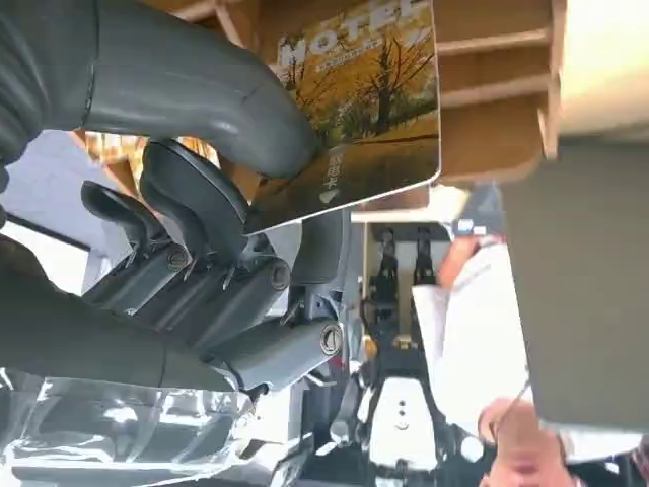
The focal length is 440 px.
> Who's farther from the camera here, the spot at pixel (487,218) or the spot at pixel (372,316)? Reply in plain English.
That's the spot at pixel (372,316).
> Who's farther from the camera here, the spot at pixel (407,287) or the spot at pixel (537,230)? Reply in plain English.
That's the spot at pixel (407,287).
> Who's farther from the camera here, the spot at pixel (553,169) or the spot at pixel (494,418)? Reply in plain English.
That's the spot at pixel (494,418).
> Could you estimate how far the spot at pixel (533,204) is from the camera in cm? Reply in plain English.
It's roughly 36.7 cm from the lens.
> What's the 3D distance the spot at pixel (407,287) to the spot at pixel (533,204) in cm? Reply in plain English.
My estimate is 203.8 cm.
